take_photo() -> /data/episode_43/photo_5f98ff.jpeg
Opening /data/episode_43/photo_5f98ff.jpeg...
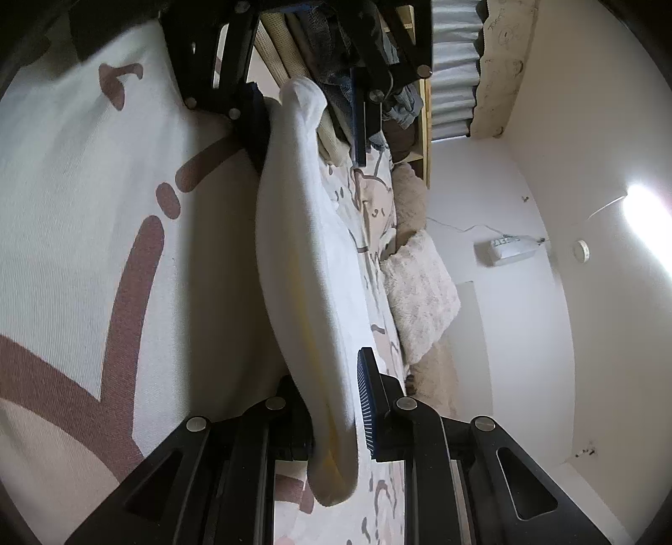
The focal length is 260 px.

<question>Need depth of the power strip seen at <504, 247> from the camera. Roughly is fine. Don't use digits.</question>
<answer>one thousand ninety-nine millimetres</answer>
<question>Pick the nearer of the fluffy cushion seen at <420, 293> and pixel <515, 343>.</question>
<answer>the fluffy cushion seen at <420, 293></answer>
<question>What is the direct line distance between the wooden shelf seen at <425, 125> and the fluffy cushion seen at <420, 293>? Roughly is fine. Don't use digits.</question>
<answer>six hundred thirty-nine millimetres</answer>
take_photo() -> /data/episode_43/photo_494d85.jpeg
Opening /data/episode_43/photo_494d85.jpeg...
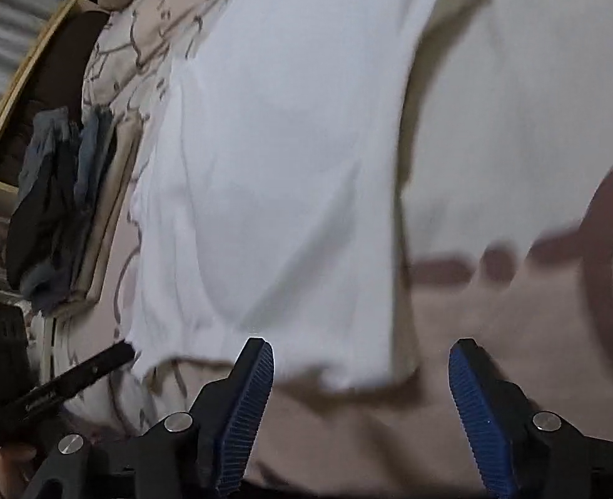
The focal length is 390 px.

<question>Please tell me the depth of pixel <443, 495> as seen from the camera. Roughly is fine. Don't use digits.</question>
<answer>one hundred six millimetres</answer>
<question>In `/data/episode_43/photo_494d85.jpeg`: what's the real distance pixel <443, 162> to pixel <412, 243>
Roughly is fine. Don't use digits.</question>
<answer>thirty-four millimetres</answer>
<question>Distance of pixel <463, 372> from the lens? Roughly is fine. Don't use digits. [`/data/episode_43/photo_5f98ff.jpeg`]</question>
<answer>one thousand one hundred ninety-seven millimetres</answer>
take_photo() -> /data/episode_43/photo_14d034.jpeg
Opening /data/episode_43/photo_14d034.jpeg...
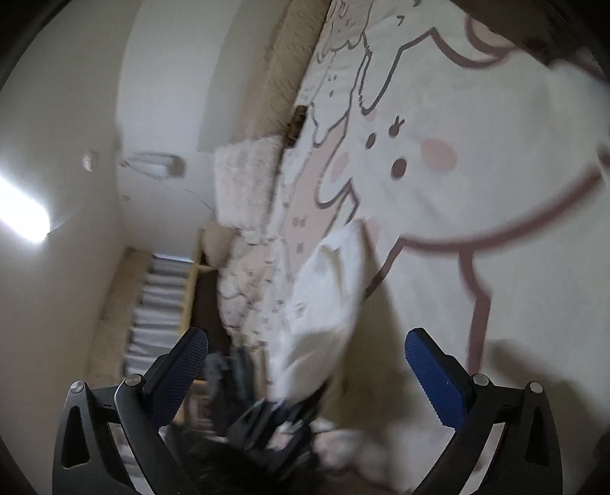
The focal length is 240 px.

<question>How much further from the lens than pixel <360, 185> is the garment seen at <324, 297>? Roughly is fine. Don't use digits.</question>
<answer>forty-nine millimetres</answer>
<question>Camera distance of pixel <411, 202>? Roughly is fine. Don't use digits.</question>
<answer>one hundred eighty-five millimetres</answer>
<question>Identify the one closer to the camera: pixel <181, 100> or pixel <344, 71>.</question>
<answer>pixel <344, 71></answer>
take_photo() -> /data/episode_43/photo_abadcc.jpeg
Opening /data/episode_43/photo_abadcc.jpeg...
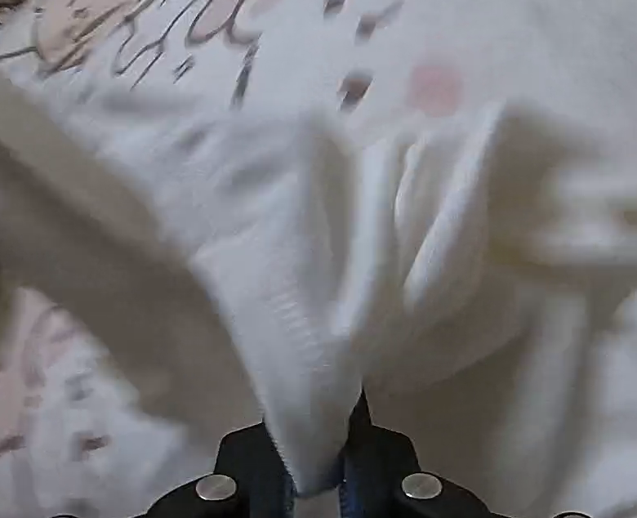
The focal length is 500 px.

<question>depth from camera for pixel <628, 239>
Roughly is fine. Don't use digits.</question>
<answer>one hundred forty-four millimetres</answer>
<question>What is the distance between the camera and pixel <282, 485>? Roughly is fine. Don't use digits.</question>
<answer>eighty-four millimetres</answer>
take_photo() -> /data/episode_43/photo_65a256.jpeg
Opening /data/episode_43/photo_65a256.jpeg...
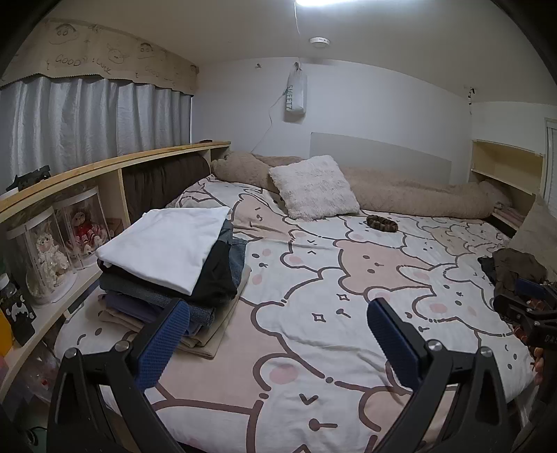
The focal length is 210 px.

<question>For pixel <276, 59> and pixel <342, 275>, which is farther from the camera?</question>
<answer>pixel <276, 59></answer>
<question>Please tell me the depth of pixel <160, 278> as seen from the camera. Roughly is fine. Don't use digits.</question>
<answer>three hundred eight millimetres</answer>
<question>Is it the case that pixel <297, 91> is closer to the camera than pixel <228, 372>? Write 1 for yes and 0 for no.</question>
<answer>0</answer>
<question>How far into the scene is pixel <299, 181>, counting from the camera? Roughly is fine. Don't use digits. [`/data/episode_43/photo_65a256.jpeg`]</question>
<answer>one thousand nine millimetres</answer>
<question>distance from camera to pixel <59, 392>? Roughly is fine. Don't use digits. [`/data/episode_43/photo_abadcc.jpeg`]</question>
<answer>three hundred forty-three millimetres</answer>
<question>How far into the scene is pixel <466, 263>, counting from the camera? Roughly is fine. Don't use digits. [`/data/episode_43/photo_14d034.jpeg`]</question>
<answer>one hundred twenty-six millimetres</answer>
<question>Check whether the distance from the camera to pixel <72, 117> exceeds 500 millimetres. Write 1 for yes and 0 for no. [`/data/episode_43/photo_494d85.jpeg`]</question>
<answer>1</answer>
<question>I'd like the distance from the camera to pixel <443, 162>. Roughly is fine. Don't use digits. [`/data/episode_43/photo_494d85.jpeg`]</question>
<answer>one hundred thirty-nine millimetres</answer>
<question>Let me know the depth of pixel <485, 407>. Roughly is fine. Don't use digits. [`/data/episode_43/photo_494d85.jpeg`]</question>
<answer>seventy-five millimetres</answer>
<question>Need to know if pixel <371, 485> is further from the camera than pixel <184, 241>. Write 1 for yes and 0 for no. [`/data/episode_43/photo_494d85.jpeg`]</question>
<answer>0</answer>
